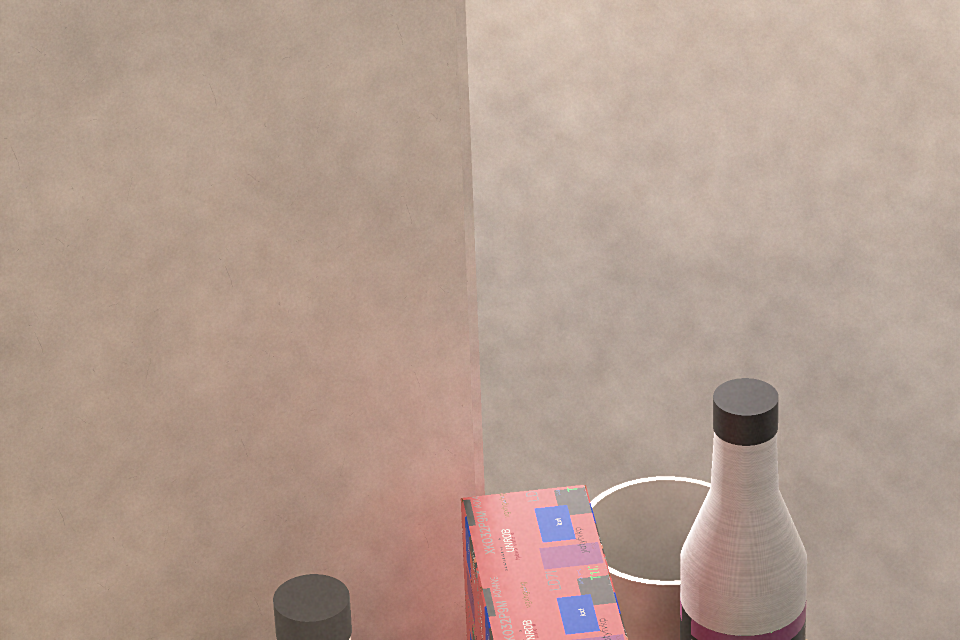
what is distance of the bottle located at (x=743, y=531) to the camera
about 1.55 meters
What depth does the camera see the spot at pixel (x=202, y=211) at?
about 1.43 meters
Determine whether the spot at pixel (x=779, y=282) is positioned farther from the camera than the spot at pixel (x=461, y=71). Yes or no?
yes
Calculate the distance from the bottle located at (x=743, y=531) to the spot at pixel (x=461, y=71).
about 0.26 meters
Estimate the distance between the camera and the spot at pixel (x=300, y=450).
about 1.53 meters
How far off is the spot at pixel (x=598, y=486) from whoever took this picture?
about 2.14 meters
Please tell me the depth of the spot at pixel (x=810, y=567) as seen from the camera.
about 2.11 meters
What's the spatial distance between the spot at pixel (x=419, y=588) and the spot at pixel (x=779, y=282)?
about 0.47 meters
